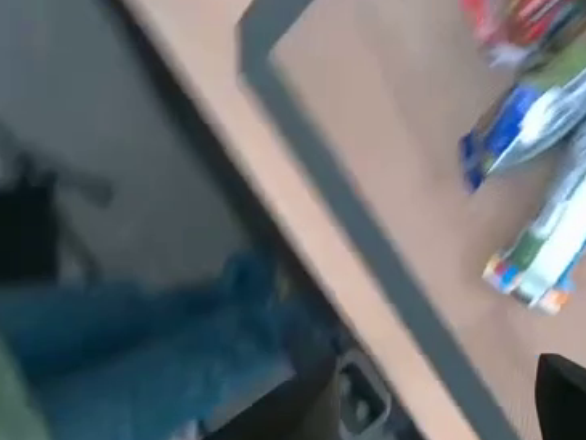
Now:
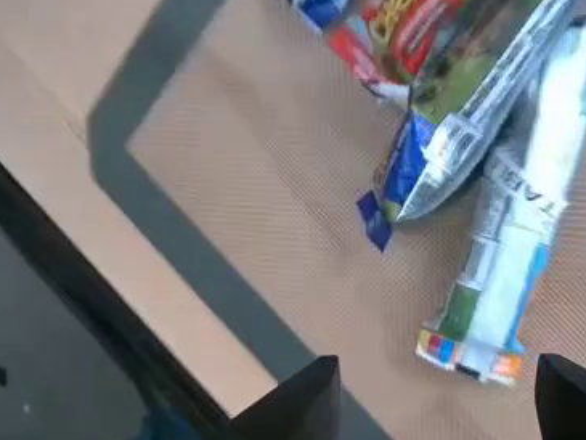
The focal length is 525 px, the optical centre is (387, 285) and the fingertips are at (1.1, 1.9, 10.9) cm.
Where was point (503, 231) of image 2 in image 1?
[575, 195]
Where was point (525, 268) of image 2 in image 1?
out of view
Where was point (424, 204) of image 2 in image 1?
[516, 158]
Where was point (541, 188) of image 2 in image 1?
out of view
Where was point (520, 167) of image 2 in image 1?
out of view
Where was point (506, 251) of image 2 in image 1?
[573, 213]
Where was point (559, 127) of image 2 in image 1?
out of view
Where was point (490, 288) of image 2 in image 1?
[553, 239]
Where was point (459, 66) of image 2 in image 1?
[572, 48]
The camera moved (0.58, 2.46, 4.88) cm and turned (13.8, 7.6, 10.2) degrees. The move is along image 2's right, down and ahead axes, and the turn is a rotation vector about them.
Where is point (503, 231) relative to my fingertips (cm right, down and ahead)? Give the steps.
Same point in image 1: (575, 195)
Lens distortion: small
Without the rotation = (575, 195) rotated by (-13.8, -7.6, -10.2) degrees = (490, 299)
Disparity in y = 299 - 231 = 68 px
Pixels from centre = 299 - 285 = 14 px
Depth = (focal length * move down - pixels from centre * move ahead) / disparity = (525 * 2.46 - 14 * 4.88) / 68 = (1291.5 - 68.32) / 68 = 1223.18 / 68 = 18.0 cm
Right of the camera = (x - centre x) * depth / focal length = (503 - 387) * 18.0 / 525 = 4.0 cm
Down from the camera = (y - centre y) * depth / focal length = (231 - 285) * 18.0 / 525 = -1.9 cm
From the fingertips = (right, down, depth) - fingertips = (4.0, -1.9, 18.0) - (1.1, 1.9, 10.9) = (2.9, -3.8, 7.1) cm
Is that point where the fingertips would close? no
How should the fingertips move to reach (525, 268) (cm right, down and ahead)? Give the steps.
Same point in image 1: out of view, so can't triangulate
Depth by eye ≈ 18.3 cm
Right of the camera = (x - centre x) * depth / focal length = (525 - 387) * 18.3 / 525 = 4.8 cm
Down from the camera = (y - centre y) * depth / focal length = (268 - 285) * 18.3 / 525 = -0.6 cm
From the fingertips = (right, down, depth) - fingertips = (4.8, -0.6, 18.3) - (1.1, 1.9, 10.9) = (3.7, -2.5, 7.4) cm
Is that point where the fingertips would close? no
